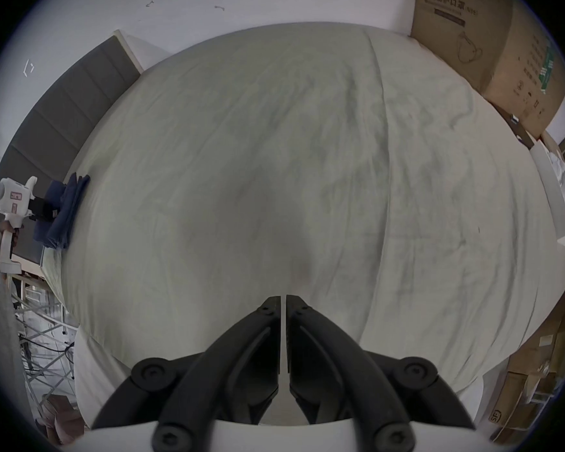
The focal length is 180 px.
Input: Where in the image do you see the bare sheet, and how far from the camera (in metres)? Return JSON.
Output: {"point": [272, 159], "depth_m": 0.19}
